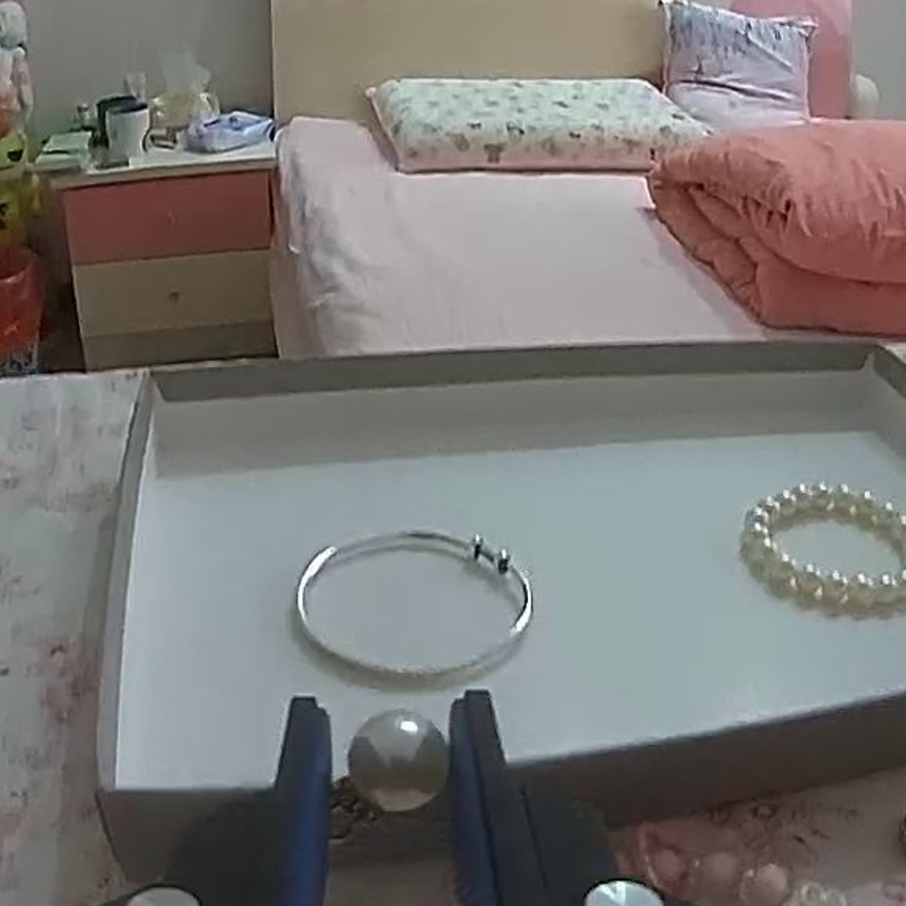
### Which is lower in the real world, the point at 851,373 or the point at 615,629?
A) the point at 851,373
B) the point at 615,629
B

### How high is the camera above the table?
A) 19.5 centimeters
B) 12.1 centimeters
A

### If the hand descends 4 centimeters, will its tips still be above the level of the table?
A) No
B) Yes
B

